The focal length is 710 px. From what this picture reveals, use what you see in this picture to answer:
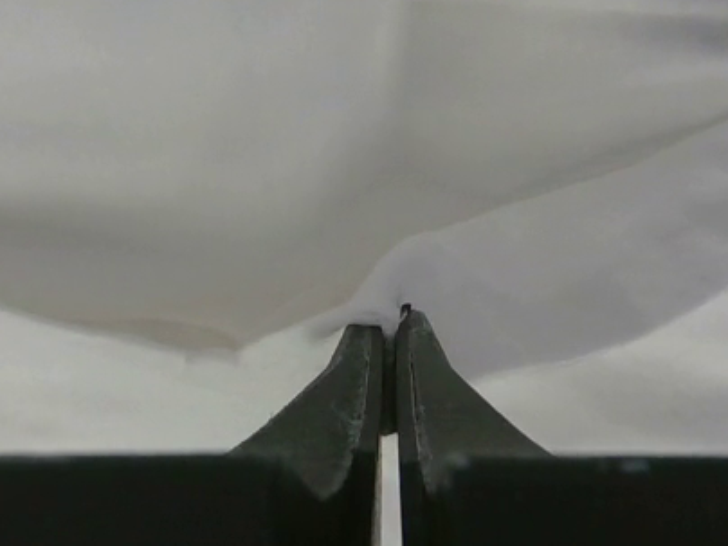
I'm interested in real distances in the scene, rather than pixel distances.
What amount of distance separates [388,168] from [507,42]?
49 mm

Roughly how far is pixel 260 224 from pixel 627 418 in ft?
0.482

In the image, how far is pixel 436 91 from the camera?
0.195m

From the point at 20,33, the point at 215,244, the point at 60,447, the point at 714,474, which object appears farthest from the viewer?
the point at 60,447

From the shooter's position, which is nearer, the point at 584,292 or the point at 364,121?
the point at 364,121

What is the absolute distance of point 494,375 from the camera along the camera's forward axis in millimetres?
232

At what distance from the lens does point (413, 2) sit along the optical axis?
18.2 cm

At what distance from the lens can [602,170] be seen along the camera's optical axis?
21.3 centimetres

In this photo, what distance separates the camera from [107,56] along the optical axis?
7.16 inches

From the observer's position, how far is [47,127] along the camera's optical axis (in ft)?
0.620

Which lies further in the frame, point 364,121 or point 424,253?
point 424,253

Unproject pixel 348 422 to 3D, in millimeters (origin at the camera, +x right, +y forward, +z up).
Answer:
(-2, 89, -18)

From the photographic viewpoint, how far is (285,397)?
0.774 feet

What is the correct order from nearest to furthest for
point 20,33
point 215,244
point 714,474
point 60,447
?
point 714,474 → point 20,33 → point 215,244 → point 60,447

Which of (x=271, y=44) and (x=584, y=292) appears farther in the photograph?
(x=584, y=292)

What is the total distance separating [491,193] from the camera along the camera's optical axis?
214mm

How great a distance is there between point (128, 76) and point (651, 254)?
0.533 feet

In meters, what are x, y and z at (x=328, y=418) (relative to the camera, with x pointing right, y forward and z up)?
(-0.004, 0.091, -0.018)

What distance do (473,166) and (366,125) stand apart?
35 millimetres

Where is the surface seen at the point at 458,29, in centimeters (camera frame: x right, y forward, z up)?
(2.6, 18.7, 6.6)

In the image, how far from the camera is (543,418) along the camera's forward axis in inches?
9.67

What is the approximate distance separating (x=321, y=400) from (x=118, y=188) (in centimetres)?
12.7
